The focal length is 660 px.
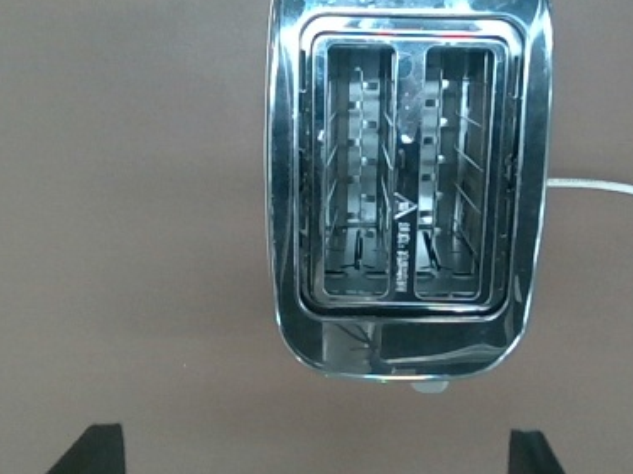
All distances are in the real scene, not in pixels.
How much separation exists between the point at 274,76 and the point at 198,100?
19.8 centimetres

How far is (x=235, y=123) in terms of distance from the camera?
532mm

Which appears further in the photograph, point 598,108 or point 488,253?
point 598,108

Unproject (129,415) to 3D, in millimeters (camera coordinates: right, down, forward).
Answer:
(-167, 160, 607)

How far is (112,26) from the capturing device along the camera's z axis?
51.9 centimetres

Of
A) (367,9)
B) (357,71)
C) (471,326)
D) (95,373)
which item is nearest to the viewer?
(367,9)

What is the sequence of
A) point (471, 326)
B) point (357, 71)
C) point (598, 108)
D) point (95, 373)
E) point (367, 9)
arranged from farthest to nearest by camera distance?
1. point (95, 373)
2. point (598, 108)
3. point (471, 326)
4. point (357, 71)
5. point (367, 9)

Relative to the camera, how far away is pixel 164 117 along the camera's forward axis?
535 millimetres

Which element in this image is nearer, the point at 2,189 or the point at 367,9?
the point at 367,9

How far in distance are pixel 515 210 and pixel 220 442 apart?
1.240ft

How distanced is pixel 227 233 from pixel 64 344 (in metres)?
0.178

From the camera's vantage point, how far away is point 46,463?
2.049 feet

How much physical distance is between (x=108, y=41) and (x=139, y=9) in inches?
1.40

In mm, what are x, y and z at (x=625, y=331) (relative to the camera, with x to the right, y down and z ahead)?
(269, 82, 553)

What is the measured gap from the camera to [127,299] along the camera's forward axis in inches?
22.76

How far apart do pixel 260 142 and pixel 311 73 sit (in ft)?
0.648

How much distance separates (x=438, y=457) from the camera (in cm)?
59.7

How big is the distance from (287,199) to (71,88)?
271 millimetres

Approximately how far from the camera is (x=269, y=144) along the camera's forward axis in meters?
0.357

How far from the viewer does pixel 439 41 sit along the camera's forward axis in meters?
0.330

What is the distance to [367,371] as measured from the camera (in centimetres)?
38.4

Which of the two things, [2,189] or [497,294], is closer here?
[497,294]

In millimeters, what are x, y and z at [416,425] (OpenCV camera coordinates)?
(90, 170, 591)
